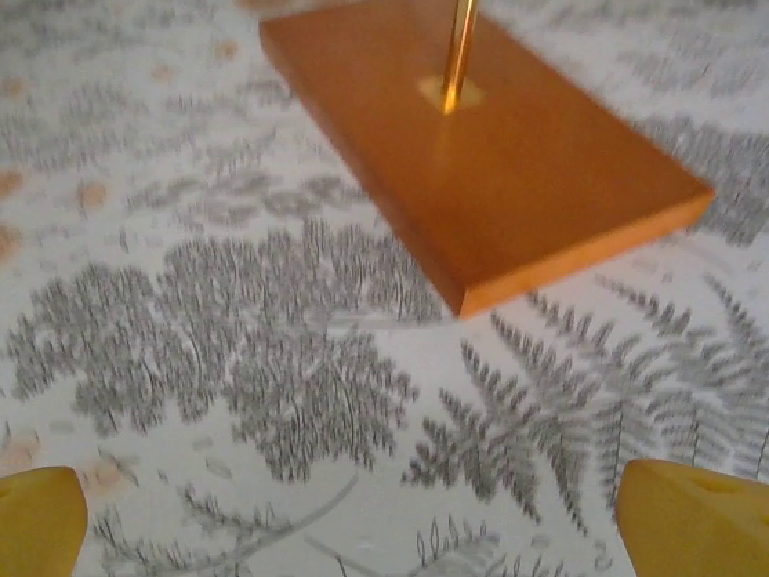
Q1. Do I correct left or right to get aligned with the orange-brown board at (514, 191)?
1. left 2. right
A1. 2

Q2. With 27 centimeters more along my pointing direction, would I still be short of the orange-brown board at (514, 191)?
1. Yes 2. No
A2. 2

